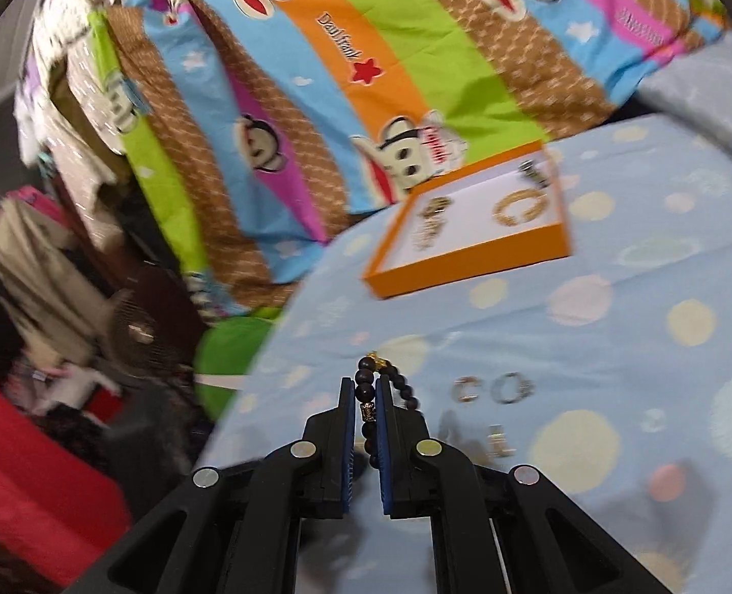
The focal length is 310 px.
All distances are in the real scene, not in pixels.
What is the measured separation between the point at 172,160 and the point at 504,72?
2.305 feet

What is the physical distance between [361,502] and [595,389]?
0.162m

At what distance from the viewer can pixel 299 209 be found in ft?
2.452

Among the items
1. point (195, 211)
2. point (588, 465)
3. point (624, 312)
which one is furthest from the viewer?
point (195, 211)

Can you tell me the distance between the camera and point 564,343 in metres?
0.166

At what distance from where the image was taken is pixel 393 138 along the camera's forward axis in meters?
0.540

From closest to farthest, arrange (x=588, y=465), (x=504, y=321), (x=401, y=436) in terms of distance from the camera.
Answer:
1. (x=401, y=436)
2. (x=588, y=465)
3. (x=504, y=321)

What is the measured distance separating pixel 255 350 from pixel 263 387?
283 millimetres

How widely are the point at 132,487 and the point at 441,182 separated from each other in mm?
467

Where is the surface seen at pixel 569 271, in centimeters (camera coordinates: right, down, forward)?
(15.2, -2.1, 19.9)

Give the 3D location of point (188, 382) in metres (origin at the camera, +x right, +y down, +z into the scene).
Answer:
(-0.514, 0.242, 0.782)

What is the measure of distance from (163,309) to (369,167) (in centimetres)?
62.4

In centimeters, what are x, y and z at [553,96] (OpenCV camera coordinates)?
(29.1, -31.8, 35.2)

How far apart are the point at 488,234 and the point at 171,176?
669mm

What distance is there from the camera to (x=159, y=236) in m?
0.751

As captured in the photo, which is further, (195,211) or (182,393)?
(182,393)

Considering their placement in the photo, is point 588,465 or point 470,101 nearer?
point 588,465

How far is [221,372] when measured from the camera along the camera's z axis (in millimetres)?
630

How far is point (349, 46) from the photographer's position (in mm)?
506

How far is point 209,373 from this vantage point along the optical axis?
637 mm

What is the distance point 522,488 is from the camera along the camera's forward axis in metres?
0.059

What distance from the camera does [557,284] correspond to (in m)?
0.201

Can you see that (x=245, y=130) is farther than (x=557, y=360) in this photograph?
Yes
